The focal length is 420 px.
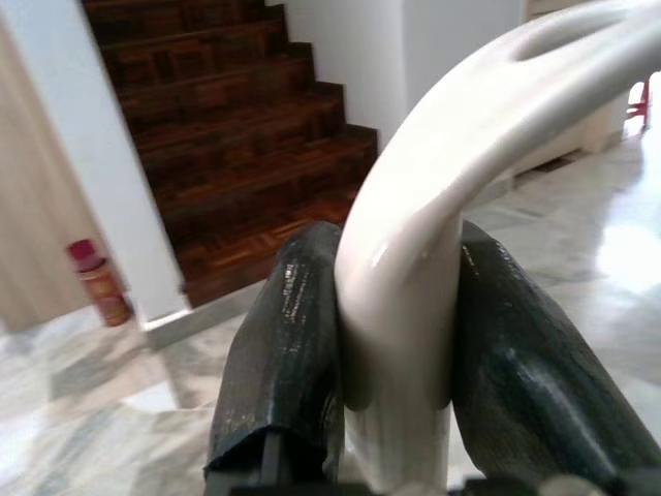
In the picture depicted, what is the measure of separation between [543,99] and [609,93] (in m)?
0.012

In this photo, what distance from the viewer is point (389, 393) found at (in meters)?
0.068

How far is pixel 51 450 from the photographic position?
39.56 inches

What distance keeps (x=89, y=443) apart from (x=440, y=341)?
1.202 m

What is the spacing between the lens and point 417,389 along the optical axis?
0.069 m

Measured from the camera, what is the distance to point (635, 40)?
0.071 metres

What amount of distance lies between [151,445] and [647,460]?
110.1 cm

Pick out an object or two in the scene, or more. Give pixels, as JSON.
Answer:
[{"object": "curved dustpan handle", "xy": [413, 258]}]

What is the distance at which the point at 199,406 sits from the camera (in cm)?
104.6

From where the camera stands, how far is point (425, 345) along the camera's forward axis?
6.4 centimetres

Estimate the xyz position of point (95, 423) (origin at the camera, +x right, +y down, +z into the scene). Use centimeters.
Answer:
(-58.5, 45.6, 105.2)

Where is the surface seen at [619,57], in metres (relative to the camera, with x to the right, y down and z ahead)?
(0.051, -0.032, 0.073)

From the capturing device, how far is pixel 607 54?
73 millimetres

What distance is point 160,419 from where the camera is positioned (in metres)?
1.033
